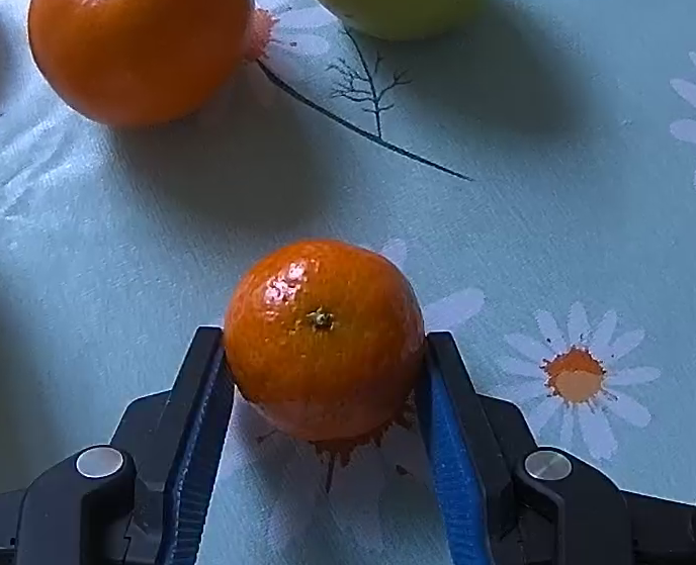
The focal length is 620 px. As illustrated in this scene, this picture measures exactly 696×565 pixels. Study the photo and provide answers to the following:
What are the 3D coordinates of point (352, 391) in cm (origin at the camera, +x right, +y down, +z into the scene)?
(0.1, 1.9, 10.6)

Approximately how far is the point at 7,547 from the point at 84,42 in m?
0.10

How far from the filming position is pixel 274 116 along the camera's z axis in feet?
0.51

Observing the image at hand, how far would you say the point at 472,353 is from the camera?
0.443ft

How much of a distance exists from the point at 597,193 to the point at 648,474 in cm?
6.9

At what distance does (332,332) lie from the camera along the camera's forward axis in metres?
0.10

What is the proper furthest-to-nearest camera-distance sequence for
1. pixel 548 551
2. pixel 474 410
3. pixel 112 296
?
pixel 112 296 > pixel 474 410 > pixel 548 551

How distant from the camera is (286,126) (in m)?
0.15

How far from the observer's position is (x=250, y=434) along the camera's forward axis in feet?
0.43

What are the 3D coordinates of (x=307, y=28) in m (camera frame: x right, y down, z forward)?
(-0.011, -0.071, 0.165)

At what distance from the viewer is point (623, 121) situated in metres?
0.15

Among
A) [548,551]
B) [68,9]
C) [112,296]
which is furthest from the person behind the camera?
[112,296]

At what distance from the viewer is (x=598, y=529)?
0.07m

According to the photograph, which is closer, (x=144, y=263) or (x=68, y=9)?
(x=68, y=9)

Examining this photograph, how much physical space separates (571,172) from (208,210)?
0.296 feet

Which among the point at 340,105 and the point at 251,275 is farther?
the point at 340,105

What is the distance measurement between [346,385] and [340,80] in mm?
89

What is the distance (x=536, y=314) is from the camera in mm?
137

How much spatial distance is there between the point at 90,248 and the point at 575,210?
12.0cm

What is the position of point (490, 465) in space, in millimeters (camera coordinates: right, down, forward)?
(20, 26, 84)

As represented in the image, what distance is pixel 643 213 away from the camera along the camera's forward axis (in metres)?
0.14

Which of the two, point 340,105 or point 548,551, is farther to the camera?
point 340,105

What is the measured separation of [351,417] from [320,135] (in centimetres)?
7.5
